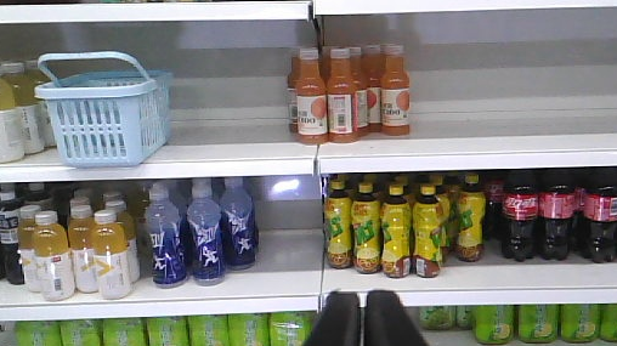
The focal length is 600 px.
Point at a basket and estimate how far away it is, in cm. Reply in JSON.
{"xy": [103, 111], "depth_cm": 109.0}
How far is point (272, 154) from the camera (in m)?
1.197
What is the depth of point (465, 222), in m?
1.352
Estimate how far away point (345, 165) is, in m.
1.169
